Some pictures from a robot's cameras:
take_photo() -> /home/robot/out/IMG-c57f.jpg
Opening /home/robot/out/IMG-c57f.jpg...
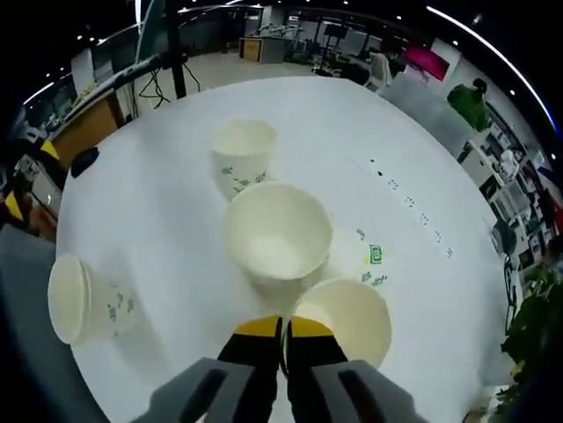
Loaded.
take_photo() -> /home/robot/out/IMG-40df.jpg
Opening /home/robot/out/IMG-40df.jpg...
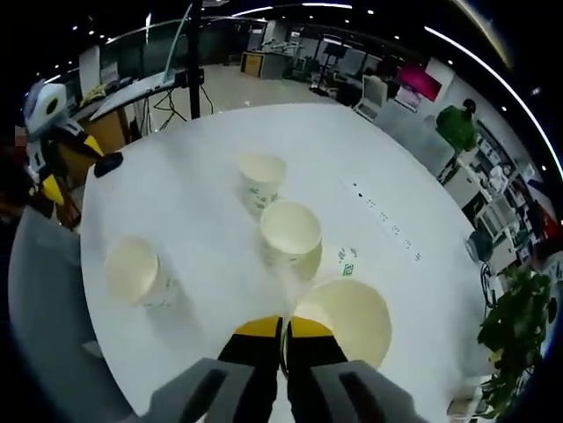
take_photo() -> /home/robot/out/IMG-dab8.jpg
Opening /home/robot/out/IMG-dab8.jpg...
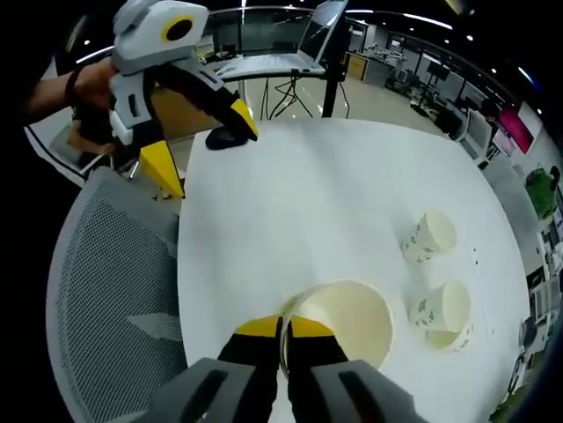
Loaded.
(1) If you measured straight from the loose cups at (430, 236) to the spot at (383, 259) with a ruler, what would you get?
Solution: 86mm
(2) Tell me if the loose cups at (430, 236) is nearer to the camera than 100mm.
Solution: No
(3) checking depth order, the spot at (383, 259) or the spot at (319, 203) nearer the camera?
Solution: The spot at (383, 259)
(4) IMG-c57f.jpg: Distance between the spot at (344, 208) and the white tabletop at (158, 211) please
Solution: 250mm
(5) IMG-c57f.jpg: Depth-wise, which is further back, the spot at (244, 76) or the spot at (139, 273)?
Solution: The spot at (244, 76)
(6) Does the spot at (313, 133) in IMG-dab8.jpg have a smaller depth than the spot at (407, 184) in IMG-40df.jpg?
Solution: Yes
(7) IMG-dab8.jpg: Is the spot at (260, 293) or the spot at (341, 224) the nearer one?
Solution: The spot at (260, 293)
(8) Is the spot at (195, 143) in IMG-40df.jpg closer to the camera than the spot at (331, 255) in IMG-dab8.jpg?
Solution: No
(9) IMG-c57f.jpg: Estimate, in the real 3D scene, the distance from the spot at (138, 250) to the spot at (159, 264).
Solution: 39mm
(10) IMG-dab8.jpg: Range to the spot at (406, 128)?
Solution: 508mm
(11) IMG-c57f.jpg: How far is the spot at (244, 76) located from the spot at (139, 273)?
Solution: 3400mm
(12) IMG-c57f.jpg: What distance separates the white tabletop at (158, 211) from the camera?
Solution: 201mm
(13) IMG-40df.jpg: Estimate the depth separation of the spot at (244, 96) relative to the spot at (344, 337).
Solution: 2297mm
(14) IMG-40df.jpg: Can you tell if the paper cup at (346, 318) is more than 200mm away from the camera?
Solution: No
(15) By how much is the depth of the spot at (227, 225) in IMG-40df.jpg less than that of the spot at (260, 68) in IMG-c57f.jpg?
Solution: 2431mm
